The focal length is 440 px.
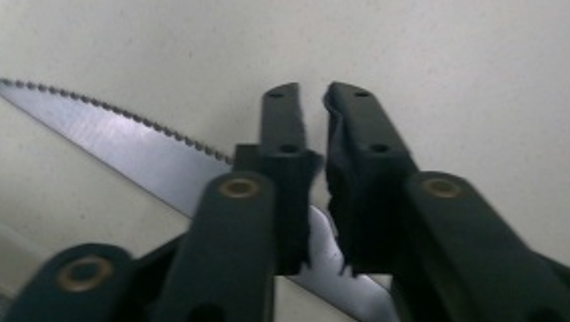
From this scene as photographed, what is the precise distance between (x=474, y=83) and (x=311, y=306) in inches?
3.16

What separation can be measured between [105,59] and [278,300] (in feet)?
0.27

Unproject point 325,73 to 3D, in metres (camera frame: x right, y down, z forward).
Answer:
(0.012, -0.025, 0.125)

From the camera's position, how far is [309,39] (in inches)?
4.92

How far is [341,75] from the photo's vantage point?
4.94 inches

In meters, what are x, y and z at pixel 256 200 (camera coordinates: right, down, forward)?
(-0.005, 0.006, 0.073)

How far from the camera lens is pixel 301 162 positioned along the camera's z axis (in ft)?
0.27

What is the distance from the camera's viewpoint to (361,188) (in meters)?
0.08

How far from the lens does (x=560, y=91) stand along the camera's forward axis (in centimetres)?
13.0

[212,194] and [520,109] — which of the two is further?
[520,109]

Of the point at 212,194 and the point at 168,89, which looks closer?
the point at 212,194

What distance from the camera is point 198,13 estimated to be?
12.3 centimetres

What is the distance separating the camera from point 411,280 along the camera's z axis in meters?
0.08

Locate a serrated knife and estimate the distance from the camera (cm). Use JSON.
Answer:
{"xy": [121, 145], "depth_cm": 12.1}

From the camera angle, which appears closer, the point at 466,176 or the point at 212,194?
the point at 212,194

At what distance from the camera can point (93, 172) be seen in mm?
121

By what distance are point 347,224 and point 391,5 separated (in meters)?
0.07
